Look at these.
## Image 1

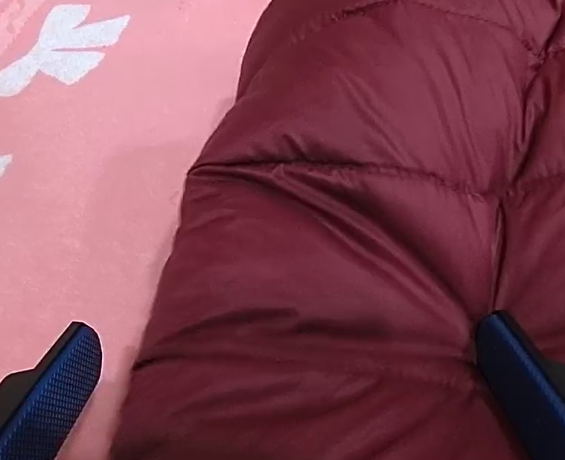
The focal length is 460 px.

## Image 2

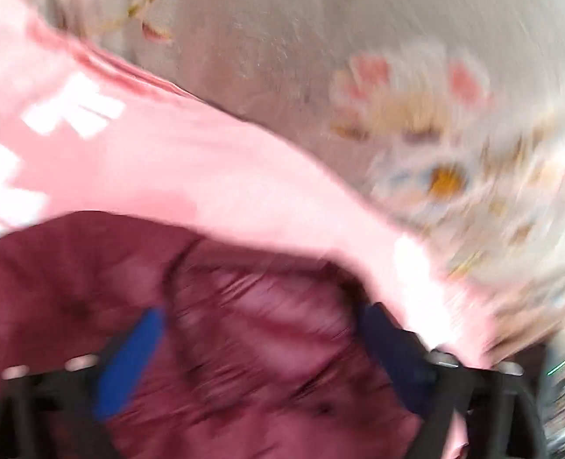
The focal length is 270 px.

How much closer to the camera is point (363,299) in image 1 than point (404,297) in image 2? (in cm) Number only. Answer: 31.8
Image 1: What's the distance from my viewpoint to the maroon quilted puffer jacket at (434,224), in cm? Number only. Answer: 10.6
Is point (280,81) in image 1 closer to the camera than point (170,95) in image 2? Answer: yep
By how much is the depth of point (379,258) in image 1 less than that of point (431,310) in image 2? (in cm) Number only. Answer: 36.2
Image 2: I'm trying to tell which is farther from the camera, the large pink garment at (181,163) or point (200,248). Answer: large pink garment at (181,163)
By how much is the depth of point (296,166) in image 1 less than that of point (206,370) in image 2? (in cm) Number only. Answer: 5.7
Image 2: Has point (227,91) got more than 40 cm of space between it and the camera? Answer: nope
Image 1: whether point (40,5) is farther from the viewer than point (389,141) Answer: yep
